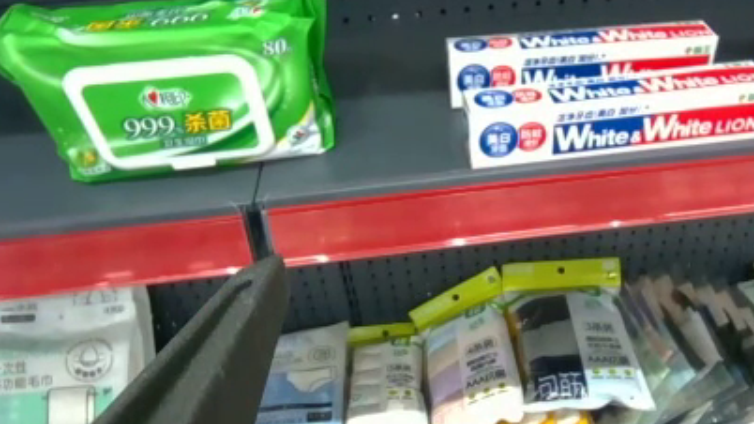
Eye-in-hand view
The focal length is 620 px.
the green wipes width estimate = 4.4 inches
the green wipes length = 7.3 inches
